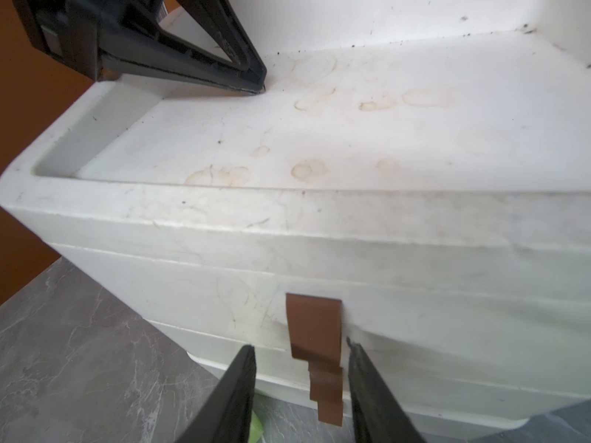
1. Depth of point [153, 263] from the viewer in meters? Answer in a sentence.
Looking through the camera, point [153, 263] is about 0.098 m away.
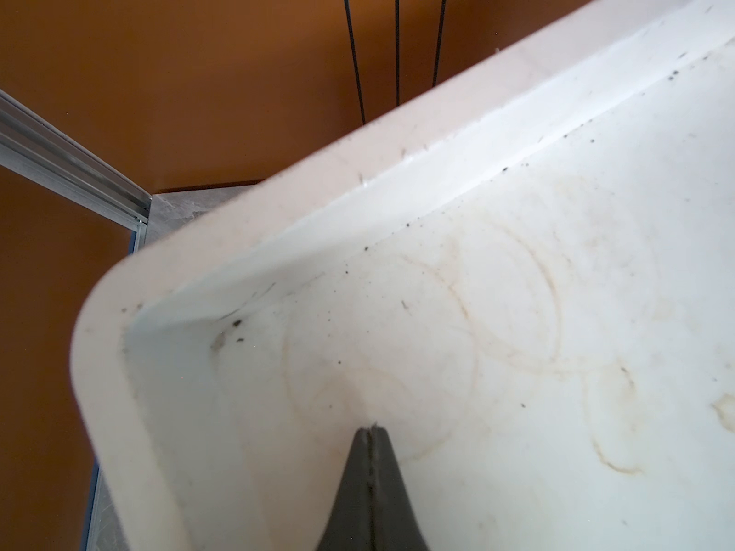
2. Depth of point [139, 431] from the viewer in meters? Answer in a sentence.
Looking through the camera, point [139, 431] is about 0.075 m away.
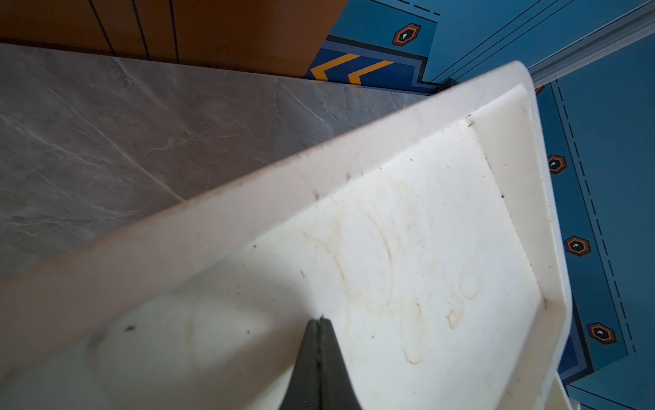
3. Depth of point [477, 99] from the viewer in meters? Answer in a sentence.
Looking through the camera, point [477, 99] is about 0.115 m away.
